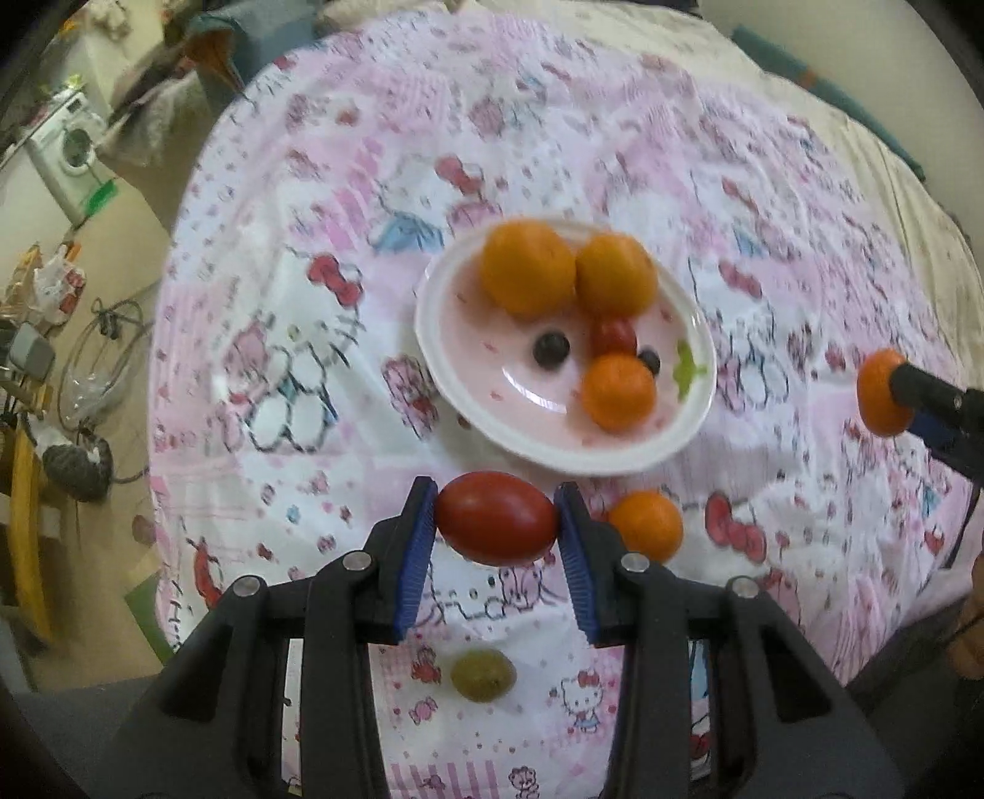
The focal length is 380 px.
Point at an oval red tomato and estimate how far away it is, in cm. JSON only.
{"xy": [493, 517], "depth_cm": 10.4}
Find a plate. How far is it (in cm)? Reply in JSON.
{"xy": [476, 351], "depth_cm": 23.3}
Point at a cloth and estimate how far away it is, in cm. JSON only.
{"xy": [299, 414], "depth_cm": 18.8}
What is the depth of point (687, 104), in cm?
37.5
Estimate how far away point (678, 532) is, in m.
0.172
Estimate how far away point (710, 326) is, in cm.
25.9
